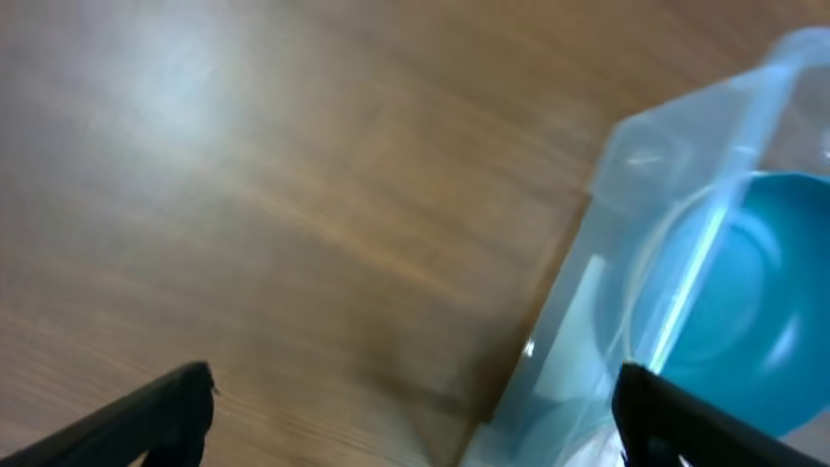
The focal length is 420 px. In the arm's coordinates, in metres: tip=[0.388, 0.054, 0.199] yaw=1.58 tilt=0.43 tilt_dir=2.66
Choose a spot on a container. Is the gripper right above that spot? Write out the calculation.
Container: at (695, 156)
Spot straight below the gripper: (352, 258)
Gap right in the image ≈ 0.180 m
Gap up in the image ≈ 0.067 m
Image right, in the arm's axes = (cos(yaw), sin(yaw)) = (cos(1.58), sin(1.58)) = (-0.009, 1.000)
Image up, in the arm's axes = (-sin(yaw), cos(yaw)) = (-1.000, -0.009)
Move = gap right × image right + gap up × image up = 0.180 × (-0.009, 1.000) + 0.067 × (-1.000, -0.009) = (-0.069, 0.179) m
New position = tip + move = (0.388, 0.054) + (-0.069, 0.179) = (0.319, 0.233) m
Length of the move = √((-0.069)² + 0.179²) = 0.192 m
Lined up (within 0.02 m)? 0.192 ≥ 0.02, so no
